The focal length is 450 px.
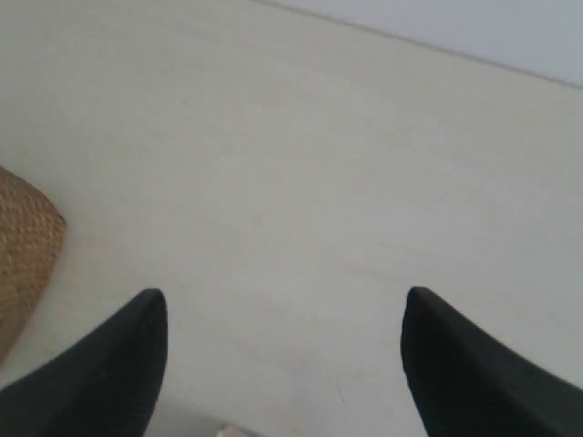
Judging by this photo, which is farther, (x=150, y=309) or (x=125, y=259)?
(x=125, y=259)

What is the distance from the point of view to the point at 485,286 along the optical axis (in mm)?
402

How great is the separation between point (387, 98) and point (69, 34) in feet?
1.032

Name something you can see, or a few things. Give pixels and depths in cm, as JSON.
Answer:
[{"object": "wicker wastebasket", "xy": [23, 256], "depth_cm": 32.6}]

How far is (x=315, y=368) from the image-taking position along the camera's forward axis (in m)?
0.381

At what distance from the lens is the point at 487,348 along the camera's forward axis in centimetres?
8.7

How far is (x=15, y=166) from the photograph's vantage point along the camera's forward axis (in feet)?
1.334

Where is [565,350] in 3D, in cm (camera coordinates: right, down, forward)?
(23.9, 13.1, 39.4)

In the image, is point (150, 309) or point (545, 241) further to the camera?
point (545, 241)

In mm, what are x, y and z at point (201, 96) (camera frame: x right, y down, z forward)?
(-85, -100, 430)

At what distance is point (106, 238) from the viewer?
39.6 cm

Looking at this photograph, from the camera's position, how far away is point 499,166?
42.7 centimetres

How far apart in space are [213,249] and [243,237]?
0.029 metres

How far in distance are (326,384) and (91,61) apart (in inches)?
14.43

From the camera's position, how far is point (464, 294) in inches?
15.75

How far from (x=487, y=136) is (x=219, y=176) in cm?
25.8

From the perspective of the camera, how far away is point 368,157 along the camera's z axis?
1.390 ft

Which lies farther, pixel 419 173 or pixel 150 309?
pixel 419 173
